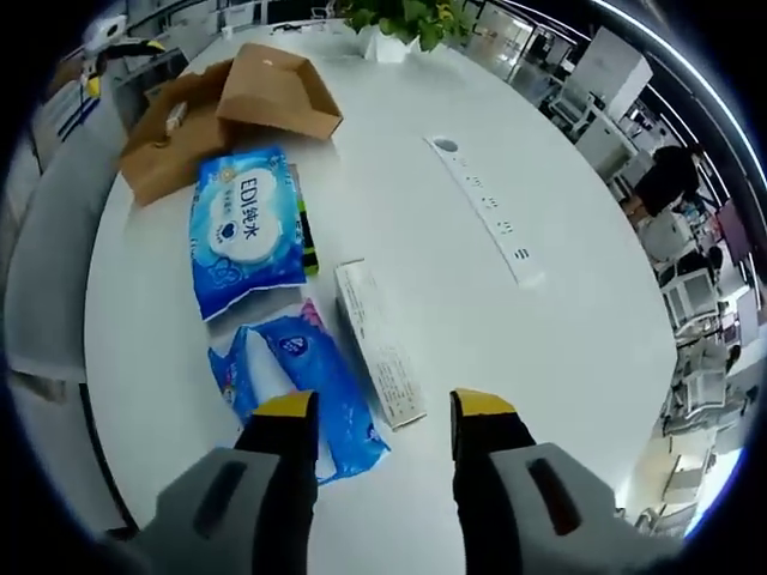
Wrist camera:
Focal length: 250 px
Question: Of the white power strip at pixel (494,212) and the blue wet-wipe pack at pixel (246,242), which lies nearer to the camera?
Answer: blue wet-wipe pack

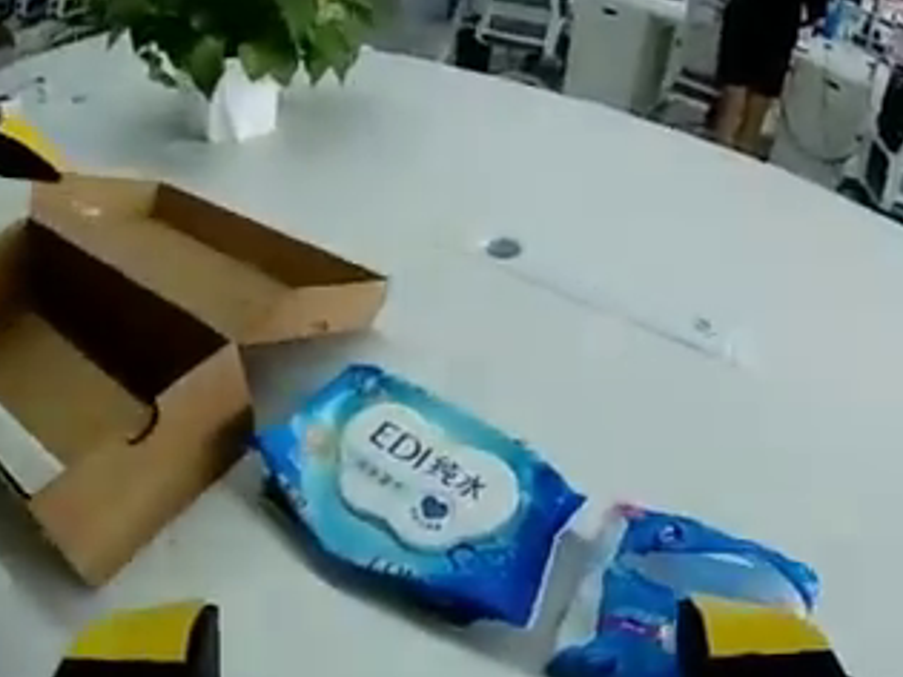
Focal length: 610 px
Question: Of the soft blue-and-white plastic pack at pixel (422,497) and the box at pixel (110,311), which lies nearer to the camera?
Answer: soft blue-and-white plastic pack

